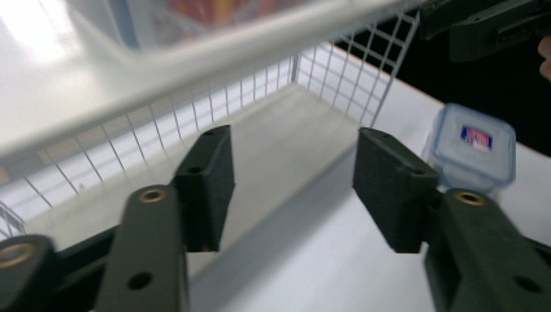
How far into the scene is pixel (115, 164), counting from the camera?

338 mm

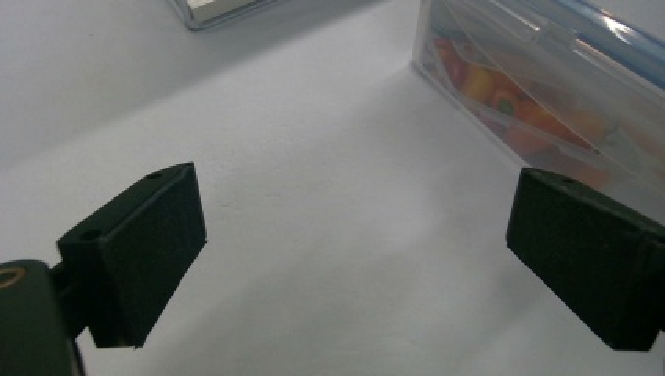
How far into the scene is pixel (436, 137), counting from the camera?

159 mm

